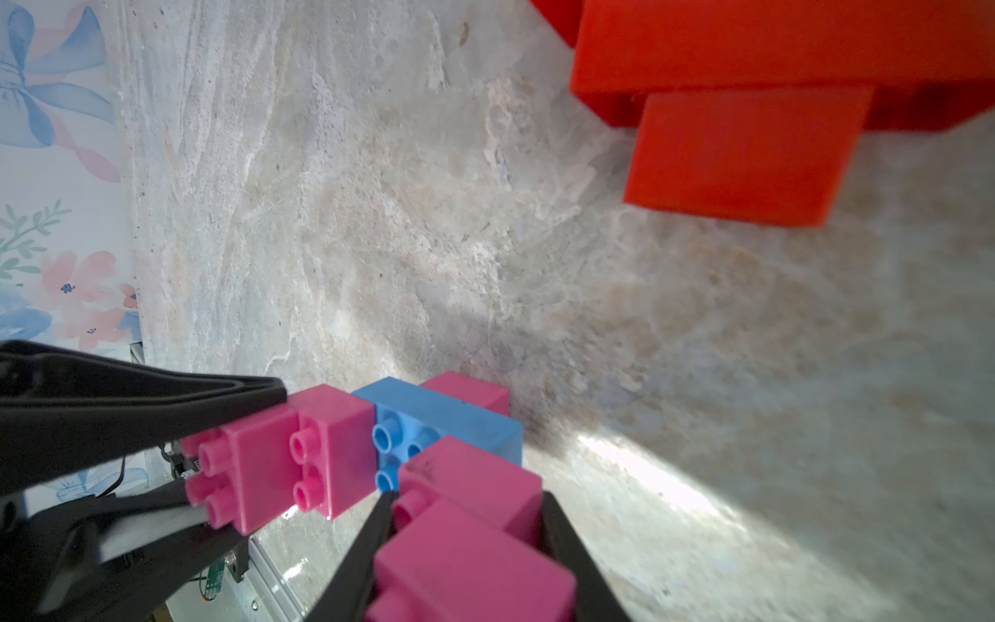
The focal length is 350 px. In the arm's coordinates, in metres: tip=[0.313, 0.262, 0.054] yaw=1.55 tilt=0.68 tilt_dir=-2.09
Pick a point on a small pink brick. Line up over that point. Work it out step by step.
Small pink brick: at (488, 396)
Spot straight below the gripper: (543, 443)
Error right in the image ≈ -0.017 m
Error up in the image ≈ 0.016 m
Image right, in the arm's axes = (cos(yaw), sin(yaw)) = (cos(1.55), sin(1.55)) = (0.021, 1.000)
Image up, in the arm's axes = (-sin(yaw), cos(yaw)) = (-1.000, 0.021)
Move = error right * image right + error up * image up = -0.017 * (0.021, 1.000) + 0.016 * (-1.000, 0.021) = (-0.016, -0.017) m
Target = tip + move = (0.313, 0.262) + (-0.016, -0.017) = (0.297, 0.245) m
Distance to move = sqrt((-0.016)^2 + (-0.017)^2) = 0.023 m
Lined up before moving (within 0.02 m)? 0.023 >= 0.02, so no
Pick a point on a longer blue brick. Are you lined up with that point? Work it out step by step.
Longer blue brick: at (420, 415)
Spot straight below the gripper: (543, 443)
Error right in the image ≈ -0.027 m
Error up in the image ≈ 0.015 m
Image right, in the arm's axes = (cos(yaw), sin(yaw)) = (cos(1.55), sin(1.55)) = (0.021, 1.000)
Image up, in the arm's axes = (-sin(yaw), cos(yaw)) = (-1.000, 0.021)
Move = error right * image right + error up * image up = -0.027 * (0.021, 1.000) + 0.015 * (-1.000, 0.021) = (-0.016, -0.027) m
Target = tip + move = (0.313, 0.262) + (-0.016, -0.027) = (0.297, 0.235) m
Distance to move = sqrt((-0.016)^2 + (-0.027)^2) = 0.031 m
Lined up (within 0.02 m)? 0.031 >= 0.02, so no
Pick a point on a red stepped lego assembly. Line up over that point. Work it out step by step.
Red stepped lego assembly: at (751, 89)
Spot straight below the gripper: (543, 443)
Error right in the image ≈ 0.050 m
Error up in the image ≈ 0.090 m
Image right, in the arm's axes = (cos(yaw), sin(yaw)) = (cos(1.55), sin(1.55)) = (0.021, 1.000)
Image up, in the arm's axes = (-sin(yaw), cos(yaw)) = (-1.000, 0.021)
Move = error right * image right + error up * image up = 0.050 * (0.021, 1.000) + 0.090 * (-1.000, 0.021) = (-0.089, 0.052) m
Target = tip + move = (0.313, 0.262) + (-0.089, 0.052) = (0.224, 0.314) m
Distance to move = sqrt((-0.089)^2 + 0.052^2) = 0.103 m
Lined up before moving (within 0.02 m)? 0.103 >= 0.02, so no
